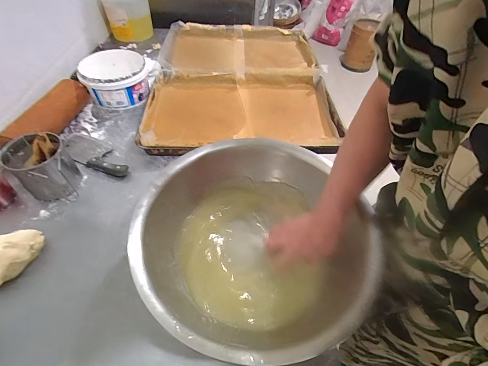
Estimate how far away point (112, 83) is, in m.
0.830
